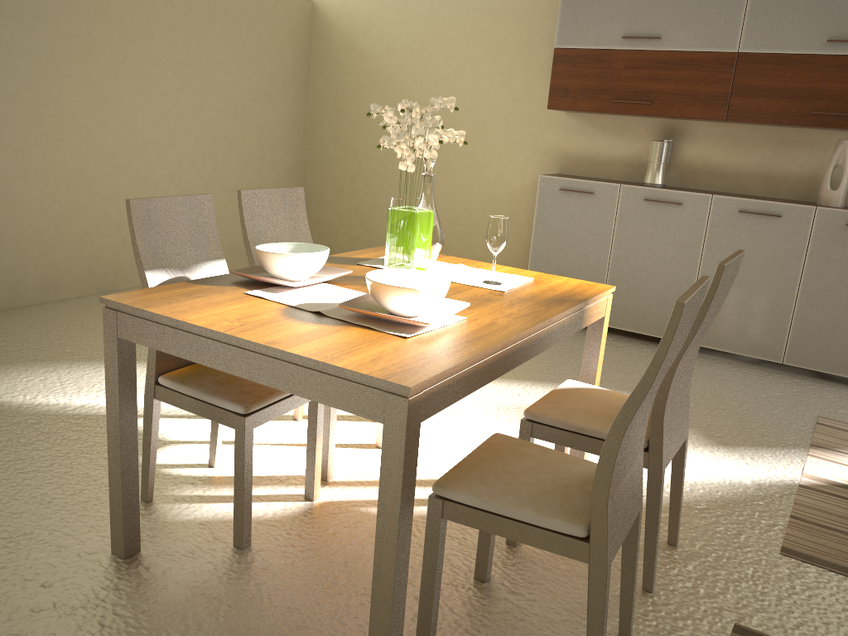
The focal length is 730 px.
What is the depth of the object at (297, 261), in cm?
233.1
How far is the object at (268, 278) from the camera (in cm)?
234.0
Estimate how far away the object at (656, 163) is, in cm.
484.0
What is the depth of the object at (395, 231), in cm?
280.2
